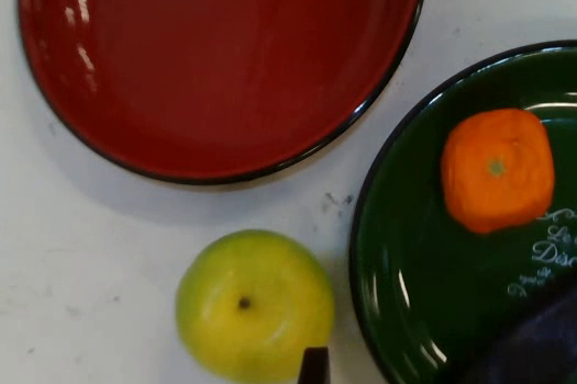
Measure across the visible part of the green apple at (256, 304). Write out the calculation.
True size ≈ 7.9 cm
Endpoints: (201, 365), (308, 250)
Size in the image = √((308 − 201)² + (365 − 250)²) = 157 px
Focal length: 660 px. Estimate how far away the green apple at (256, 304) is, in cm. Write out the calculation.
Depth = focal length × true size / size in the image = 660 × 7.9 / 157 = 33.2 cm
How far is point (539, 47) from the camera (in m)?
0.349
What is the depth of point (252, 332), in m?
0.324
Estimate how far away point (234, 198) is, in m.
0.403
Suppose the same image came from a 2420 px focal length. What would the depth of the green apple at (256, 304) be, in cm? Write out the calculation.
Depth = focal length × true size / size in the image = 2420 × 7.9 / 157 = 121.8 cm
